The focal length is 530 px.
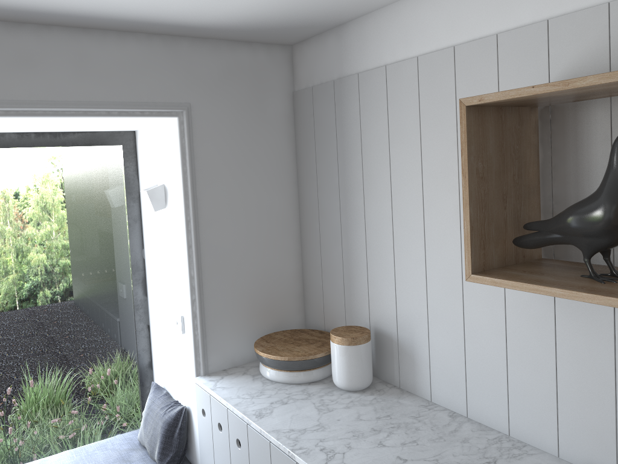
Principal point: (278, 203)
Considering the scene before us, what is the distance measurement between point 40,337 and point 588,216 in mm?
2272

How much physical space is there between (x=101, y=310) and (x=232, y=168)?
99cm

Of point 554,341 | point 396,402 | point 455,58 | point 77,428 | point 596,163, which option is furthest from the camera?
point 77,428

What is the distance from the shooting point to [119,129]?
2532mm

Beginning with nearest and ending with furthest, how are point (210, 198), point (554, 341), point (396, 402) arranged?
point (554, 341)
point (396, 402)
point (210, 198)

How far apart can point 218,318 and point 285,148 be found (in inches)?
31.9

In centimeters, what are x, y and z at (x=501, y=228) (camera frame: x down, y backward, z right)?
(6, -138, 58)

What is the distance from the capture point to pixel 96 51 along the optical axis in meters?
1.98

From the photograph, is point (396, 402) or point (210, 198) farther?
point (210, 198)

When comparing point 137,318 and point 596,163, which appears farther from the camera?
point 137,318

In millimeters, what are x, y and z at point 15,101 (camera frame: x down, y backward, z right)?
(-351, -1843, -907)

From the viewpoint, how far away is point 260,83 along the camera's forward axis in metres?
2.35

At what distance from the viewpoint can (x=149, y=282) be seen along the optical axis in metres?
2.67

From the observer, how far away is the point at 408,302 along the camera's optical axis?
1921 millimetres

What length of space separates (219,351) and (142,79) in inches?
46.0

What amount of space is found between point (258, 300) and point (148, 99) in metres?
0.98

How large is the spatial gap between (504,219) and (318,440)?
0.87m

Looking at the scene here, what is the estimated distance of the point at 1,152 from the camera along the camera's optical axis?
2358 millimetres

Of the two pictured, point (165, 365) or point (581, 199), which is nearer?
point (581, 199)

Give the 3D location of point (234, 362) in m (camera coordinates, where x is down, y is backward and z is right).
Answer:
(0.69, -2.32, -0.19)

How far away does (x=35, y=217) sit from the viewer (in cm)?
243

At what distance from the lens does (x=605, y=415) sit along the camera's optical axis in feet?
4.46

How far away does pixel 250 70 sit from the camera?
7.63ft
